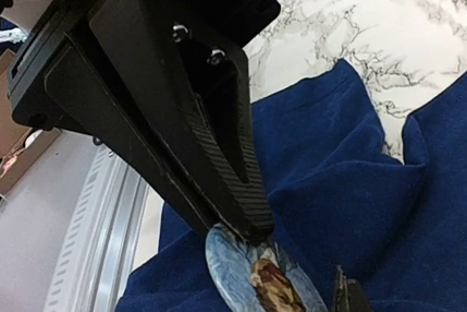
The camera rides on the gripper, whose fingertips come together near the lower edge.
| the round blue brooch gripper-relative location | left by 0.6 cm / up by 1.6 cm / back by 0.9 cm |
